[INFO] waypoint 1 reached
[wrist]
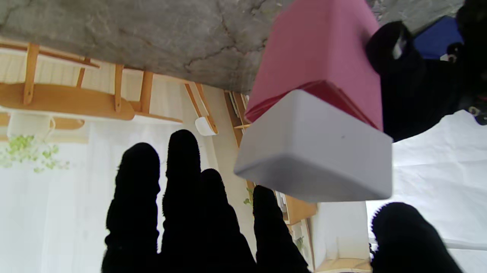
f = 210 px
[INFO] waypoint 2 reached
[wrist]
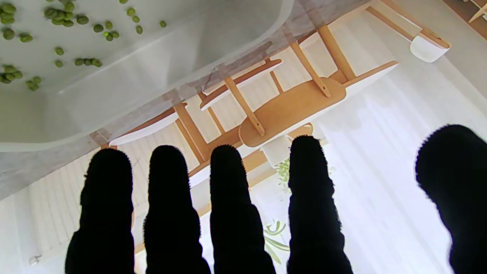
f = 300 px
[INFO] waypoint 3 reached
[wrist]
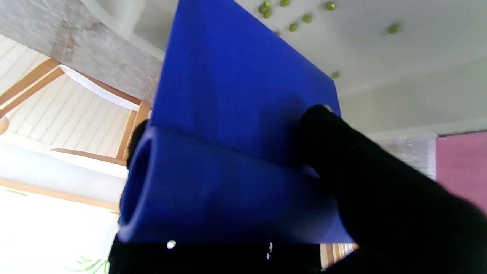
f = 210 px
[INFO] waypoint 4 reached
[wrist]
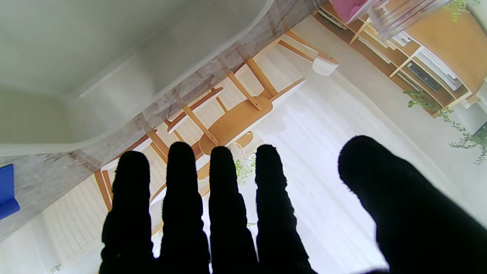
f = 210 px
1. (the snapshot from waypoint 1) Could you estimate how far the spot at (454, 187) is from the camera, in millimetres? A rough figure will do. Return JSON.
{"value_mm": 1312}
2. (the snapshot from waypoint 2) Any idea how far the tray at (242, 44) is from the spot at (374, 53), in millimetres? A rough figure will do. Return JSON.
{"value_mm": 303}
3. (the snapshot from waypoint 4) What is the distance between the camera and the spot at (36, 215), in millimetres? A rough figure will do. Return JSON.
{"value_mm": 418}
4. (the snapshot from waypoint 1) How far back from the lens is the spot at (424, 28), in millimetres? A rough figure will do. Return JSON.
{"value_mm": 344}
